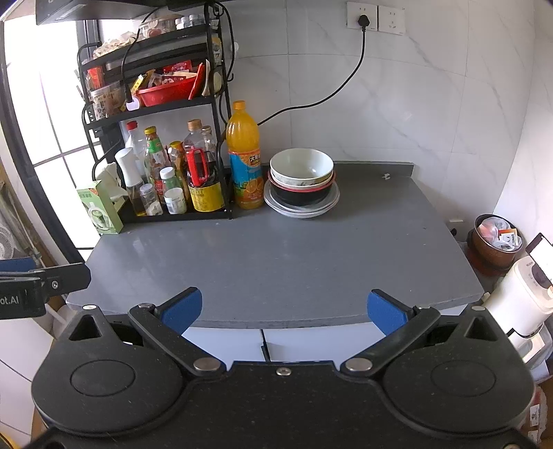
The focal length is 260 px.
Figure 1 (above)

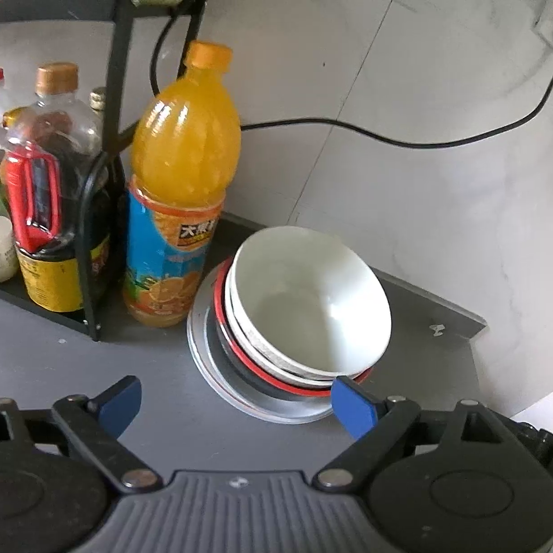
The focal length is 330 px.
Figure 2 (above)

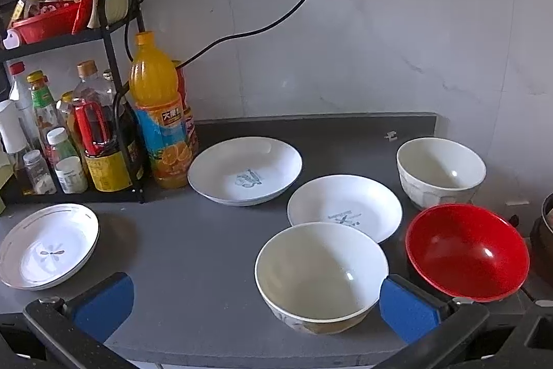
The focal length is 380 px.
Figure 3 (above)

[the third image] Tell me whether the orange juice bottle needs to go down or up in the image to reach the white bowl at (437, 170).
down
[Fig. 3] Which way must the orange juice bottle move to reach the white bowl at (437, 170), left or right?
right
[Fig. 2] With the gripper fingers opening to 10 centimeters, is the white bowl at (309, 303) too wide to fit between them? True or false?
True
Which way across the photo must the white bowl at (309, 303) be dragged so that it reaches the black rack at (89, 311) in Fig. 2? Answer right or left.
left
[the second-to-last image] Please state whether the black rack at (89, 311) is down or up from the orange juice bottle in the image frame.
down
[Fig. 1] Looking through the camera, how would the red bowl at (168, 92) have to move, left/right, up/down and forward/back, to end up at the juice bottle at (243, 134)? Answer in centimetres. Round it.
right by 18 / down by 10 / forward by 7
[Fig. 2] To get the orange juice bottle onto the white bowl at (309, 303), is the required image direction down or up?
down
